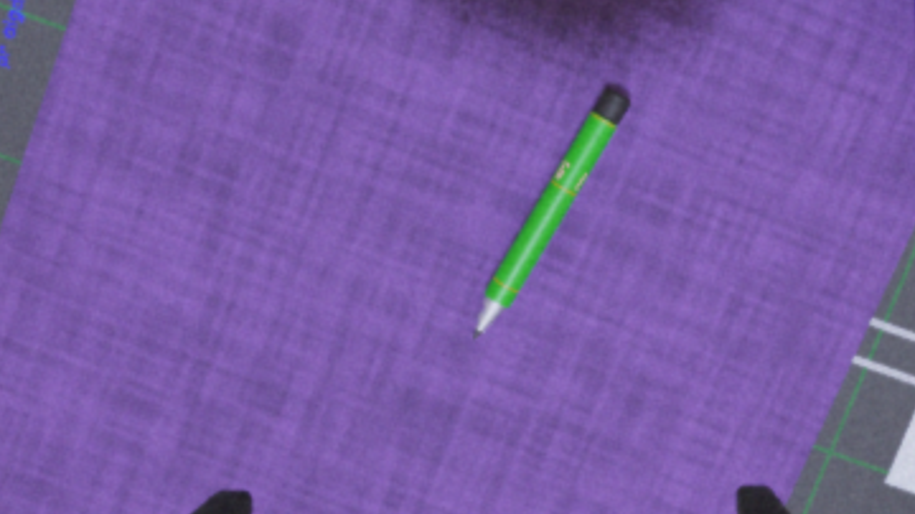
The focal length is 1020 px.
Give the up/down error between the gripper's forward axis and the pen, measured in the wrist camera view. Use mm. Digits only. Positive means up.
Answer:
10
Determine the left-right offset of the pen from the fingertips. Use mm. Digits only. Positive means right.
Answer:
3
